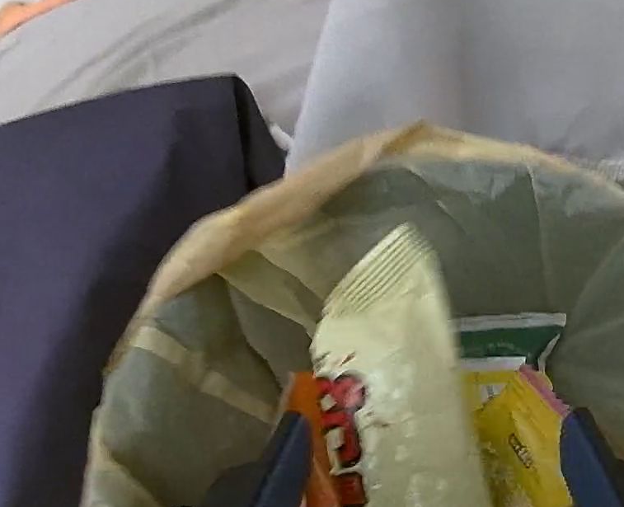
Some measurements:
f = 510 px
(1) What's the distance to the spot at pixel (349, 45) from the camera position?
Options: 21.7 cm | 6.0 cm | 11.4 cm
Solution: 21.7 cm
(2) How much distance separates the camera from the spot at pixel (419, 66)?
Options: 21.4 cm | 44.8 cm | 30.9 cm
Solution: 21.4 cm
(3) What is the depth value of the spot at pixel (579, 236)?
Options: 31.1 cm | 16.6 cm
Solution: 16.6 cm
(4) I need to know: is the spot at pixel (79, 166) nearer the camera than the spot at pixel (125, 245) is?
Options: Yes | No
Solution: No
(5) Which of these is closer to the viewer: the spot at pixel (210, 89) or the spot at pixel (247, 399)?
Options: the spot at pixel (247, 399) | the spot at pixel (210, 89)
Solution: the spot at pixel (247, 399)
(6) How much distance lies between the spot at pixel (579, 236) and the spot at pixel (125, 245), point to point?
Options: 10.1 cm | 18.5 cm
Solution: 18.5 cm
